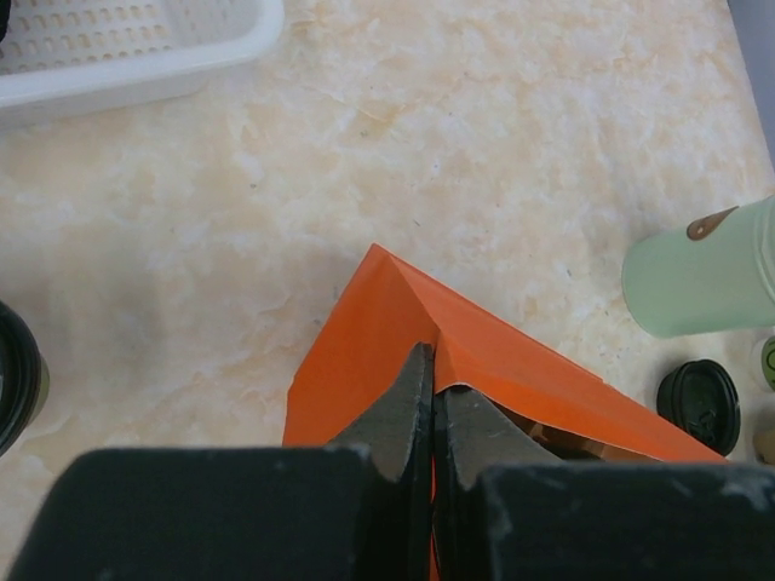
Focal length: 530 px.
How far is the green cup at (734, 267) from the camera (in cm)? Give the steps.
Real size ≈ 10.1 cm
Edges: (729, 210), (740, 327)
Apparent size = √((740 − 729)² + (327 − 210)²) = 118 px
Depth = focal length × real size / apparent size = 530 × 10.1 / 118 = 45.4 cm
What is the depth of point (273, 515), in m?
0.031
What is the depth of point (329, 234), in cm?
39.6
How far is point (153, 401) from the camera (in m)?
0.326
